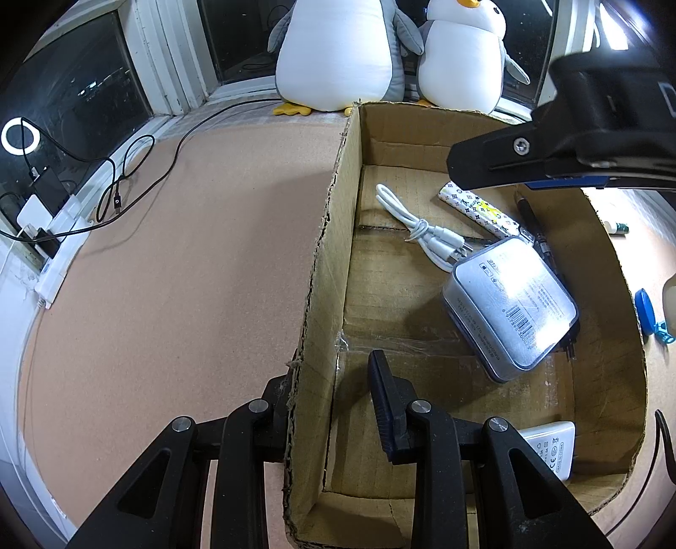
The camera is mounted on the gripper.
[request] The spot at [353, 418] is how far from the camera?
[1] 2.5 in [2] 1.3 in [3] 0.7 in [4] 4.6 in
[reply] [4] 4.6 in
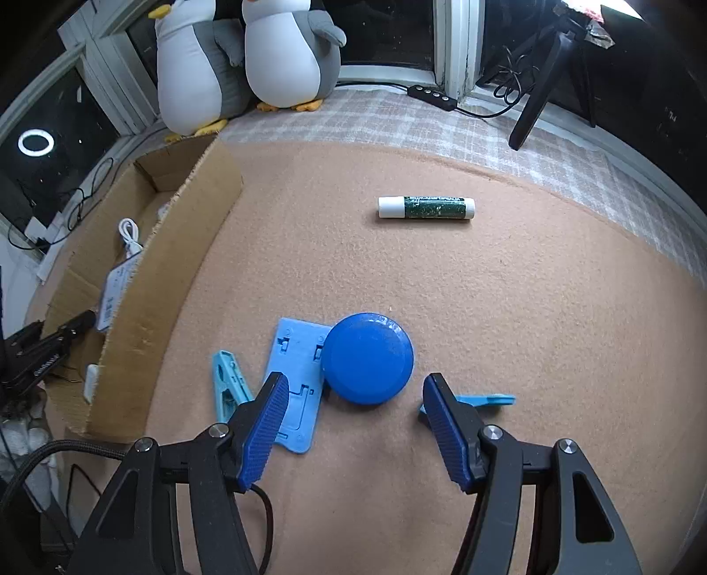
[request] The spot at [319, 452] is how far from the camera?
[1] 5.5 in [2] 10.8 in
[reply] [1] 5.5 in
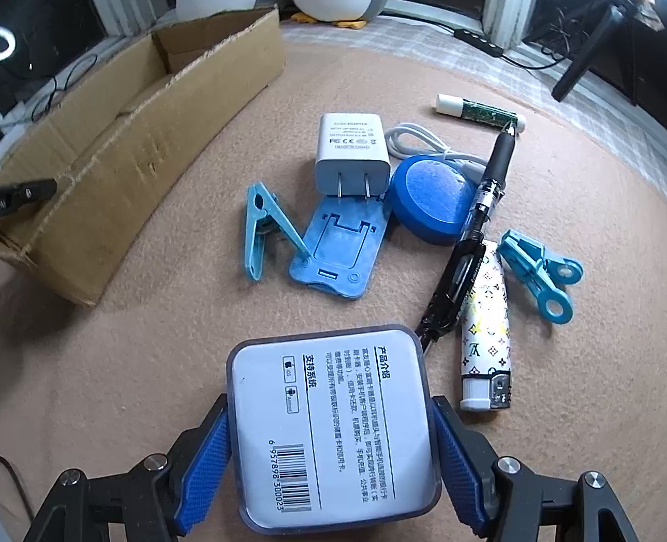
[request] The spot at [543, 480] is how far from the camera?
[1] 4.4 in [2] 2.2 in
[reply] [2] 2.2 in
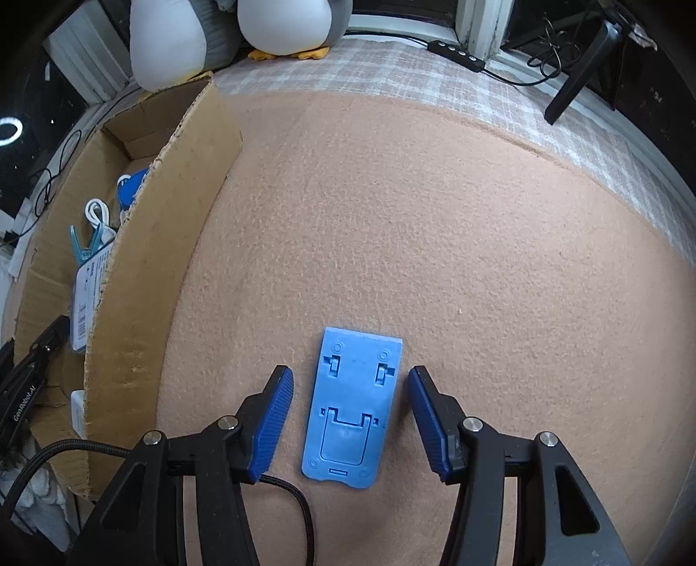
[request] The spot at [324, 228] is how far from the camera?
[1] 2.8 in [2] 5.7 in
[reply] [2] 5.7 in
